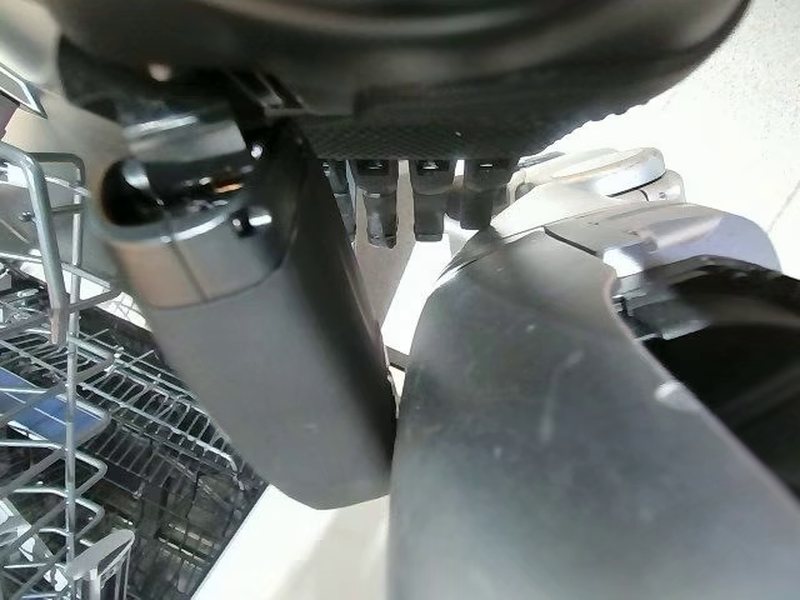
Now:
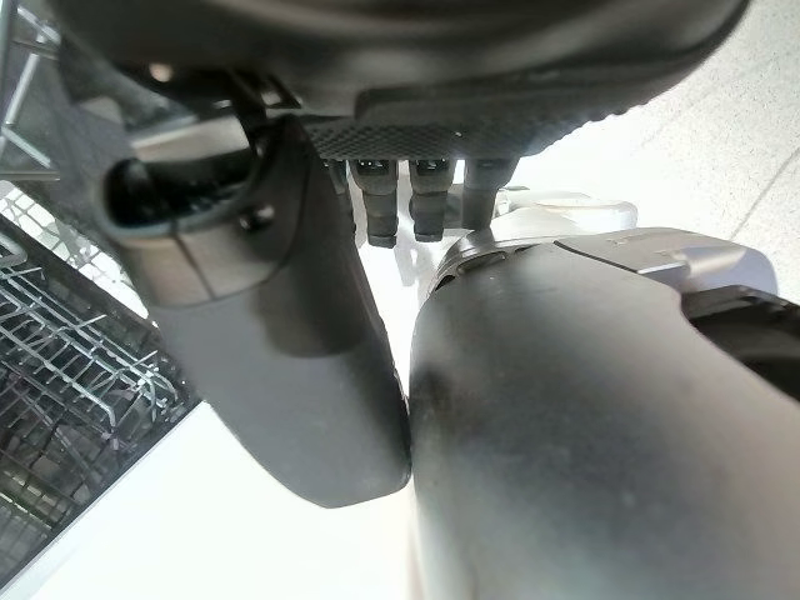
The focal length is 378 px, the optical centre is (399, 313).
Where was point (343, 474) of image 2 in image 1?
[328, 475]
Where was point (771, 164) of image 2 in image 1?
out of view
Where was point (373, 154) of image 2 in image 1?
on the gripper
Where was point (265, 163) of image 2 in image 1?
on the gripper
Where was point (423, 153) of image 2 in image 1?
on the gripper
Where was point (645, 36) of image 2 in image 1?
on the gripper
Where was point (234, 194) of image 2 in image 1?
on the gripper
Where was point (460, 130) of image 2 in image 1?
on the gripper
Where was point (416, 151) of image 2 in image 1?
on the gripper
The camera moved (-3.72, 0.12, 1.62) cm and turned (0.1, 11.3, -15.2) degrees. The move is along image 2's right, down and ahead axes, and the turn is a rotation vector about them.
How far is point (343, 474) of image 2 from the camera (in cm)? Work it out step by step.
Same point in image 1: (328, 475)
Lens distortion: small
Without the rotation = (328, 475) rotated by (-0.1, -11.3, 15.2) degrees = (203, 451)
Parallax in x = 203 - 343 = -140 px
Pixels from centre = 203 - 399 = -196 px
Depth = (focal length * move right - pixels from centre * move ahead) / parallax = (378 * (-3.72) - (-196) * 1.62) / (-140) = (-1406.16 - (-317.52)) / (-140) = -1088.64 / (-140) = 7.8 cm
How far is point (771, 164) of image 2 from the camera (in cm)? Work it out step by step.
Same point in image 1: out of view, so can't triangulate
Estimated depth ≈ 60.3 cm
